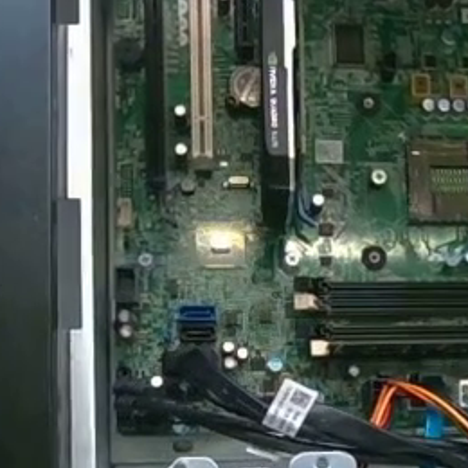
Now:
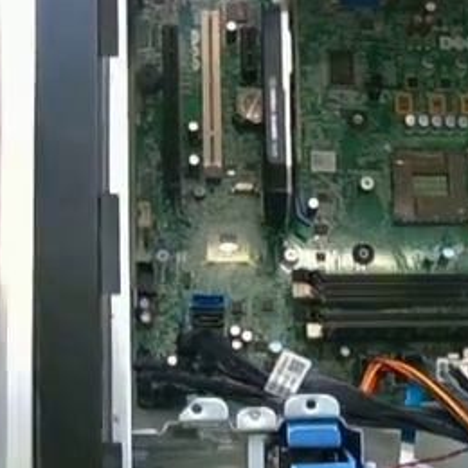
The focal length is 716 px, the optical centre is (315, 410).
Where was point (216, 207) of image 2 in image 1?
[207, 204]
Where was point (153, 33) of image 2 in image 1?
[134, 2]
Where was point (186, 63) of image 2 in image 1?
[172, 37]
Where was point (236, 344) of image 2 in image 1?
[230, 363]
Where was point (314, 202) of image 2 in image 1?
[318, 198]
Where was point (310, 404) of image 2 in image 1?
[321, 462]
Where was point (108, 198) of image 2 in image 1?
[66, 204]
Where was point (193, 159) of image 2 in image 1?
[180, 148]
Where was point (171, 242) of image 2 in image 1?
[155, 244]
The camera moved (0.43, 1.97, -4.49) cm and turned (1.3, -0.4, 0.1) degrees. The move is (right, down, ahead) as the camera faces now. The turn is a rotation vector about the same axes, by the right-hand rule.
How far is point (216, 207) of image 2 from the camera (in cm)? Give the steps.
Same point in image 1: (207, 204)
Lens distortion: small
Without the rotation = (207, 204) rotated by (-1.3, 0.4, -0.1) degrees = (212, 222)
Shift in y = 222 - 207 = 15 px
Pixels from centre = 222 - 410 = -188 px
Depth = (focal length * move down - pixels from centre * move ahead) / shift = (716 * 1.97 - (-188) * (-4.49)) / 15 = (1410.52 - 844.12) / 15 = 566.4 / 15 = 37.8 cm
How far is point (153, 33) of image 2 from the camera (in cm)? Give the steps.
Same point in image 1: (134, 2)
Lens distortion: too large to triangulate
Depth by eye ≈ 38.0 cm
